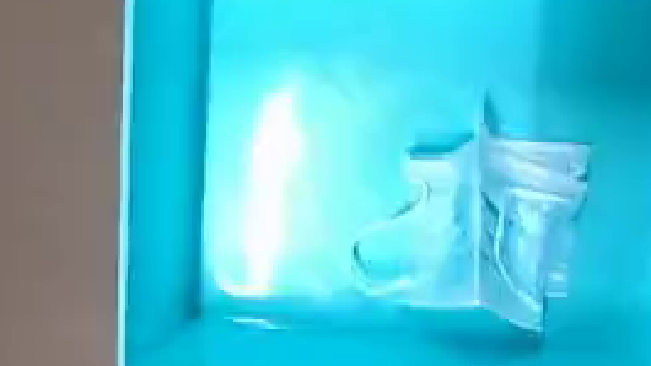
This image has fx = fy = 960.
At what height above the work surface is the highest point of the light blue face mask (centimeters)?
4.1
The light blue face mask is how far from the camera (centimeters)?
56.4
